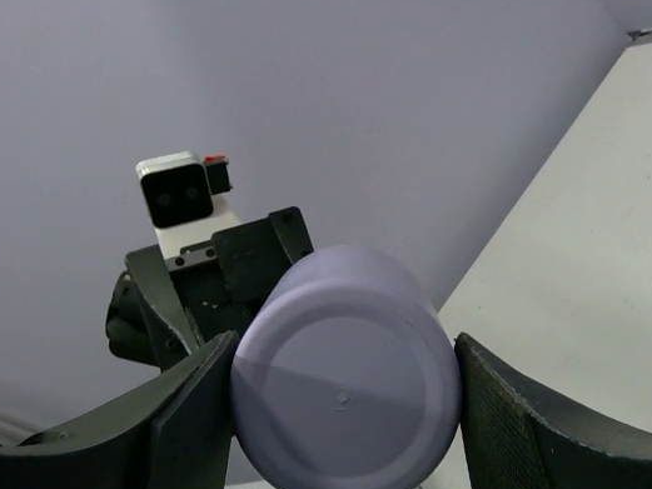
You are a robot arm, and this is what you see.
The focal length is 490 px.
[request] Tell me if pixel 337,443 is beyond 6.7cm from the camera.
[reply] yes
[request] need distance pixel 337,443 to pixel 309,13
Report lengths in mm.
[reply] 677
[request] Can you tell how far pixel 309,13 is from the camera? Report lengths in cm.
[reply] 69.0
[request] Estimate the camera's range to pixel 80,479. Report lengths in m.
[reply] 0.066
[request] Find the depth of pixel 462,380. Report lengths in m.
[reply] 0.123
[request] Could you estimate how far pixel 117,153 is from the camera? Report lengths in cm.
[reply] 67.4
